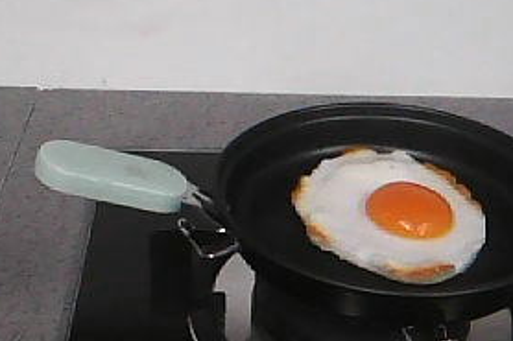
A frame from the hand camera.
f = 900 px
**Would denying that the egg at (390,212) is to the right of the light green handle be a mistake?**
yes

**If the image were flipped so that left becomes right, which side of the egg at (390,212) would the light green handle be on, right or left?**
right

